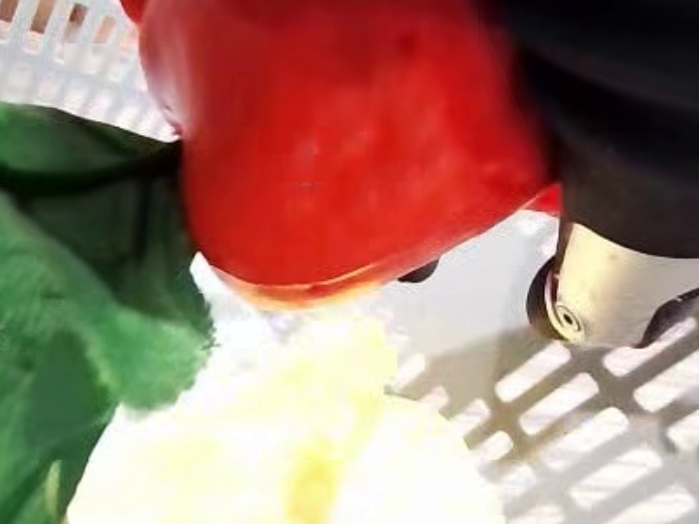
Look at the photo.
Operator: Is the spot at (49, 280) less than 10 centimetres away from where the picture was taken?
Robot: Yes.
Operator: How far off is the spot at (658, 399) from whoever took this picture, in cm?
Robot: 17.8
Operator: Now find how far the spot at (498, 84) is from the spot at (368, 16). Give it in cm.
Robot: 1.9
Operator: The spot at (318, 32): less than 3.6 centimetres from camera?
Robot: No.
Operator: The spot at (453, 148) and the spot at (318, 32): distance, in cm?
Robot: 2.3
Operator: Please tell me the depth of the spot at (498, 84) as seen from the camera. Give it in cm.
Robot: 6.6
Operator: Say the depth of the spot at (368, 16). Give it in cm.
Robot: 6.3
